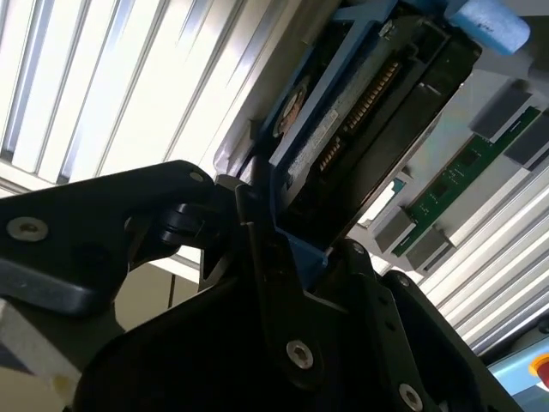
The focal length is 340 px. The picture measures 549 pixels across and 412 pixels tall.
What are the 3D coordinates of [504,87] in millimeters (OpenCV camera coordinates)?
(156, -80, 228)

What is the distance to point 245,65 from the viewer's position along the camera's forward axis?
220mm

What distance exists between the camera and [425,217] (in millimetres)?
254

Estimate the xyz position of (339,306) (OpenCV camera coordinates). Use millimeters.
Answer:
(18, 28, 92)

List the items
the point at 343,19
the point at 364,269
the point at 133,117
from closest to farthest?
1. the point at 364,269
2. the point at 343,19
3. the point at 133,117

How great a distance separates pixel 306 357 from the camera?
65 millimetres

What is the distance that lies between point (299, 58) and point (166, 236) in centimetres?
16.2

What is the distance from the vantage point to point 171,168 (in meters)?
0.10

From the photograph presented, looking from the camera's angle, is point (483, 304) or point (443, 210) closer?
point (443, 210)

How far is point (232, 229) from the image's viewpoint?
10.4 centimetres

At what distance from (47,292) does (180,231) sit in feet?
0.14

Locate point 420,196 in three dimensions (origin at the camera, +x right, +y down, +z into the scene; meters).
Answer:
(0.114, -0.007, 0.263)

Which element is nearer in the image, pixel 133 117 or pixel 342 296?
pixel 342 296

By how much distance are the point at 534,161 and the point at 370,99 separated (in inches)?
7.75

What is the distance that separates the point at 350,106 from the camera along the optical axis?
111 mm

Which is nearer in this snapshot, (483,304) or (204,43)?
(204,43)

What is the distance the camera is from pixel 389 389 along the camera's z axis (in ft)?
0.21

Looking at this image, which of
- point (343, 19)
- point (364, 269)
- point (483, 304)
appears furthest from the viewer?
point (483, 304)

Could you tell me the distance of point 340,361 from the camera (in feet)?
0.25

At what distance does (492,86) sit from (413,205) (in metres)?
0.10

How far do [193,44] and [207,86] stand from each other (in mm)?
27

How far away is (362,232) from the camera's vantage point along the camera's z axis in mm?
274

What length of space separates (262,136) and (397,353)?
15.2 centimetres
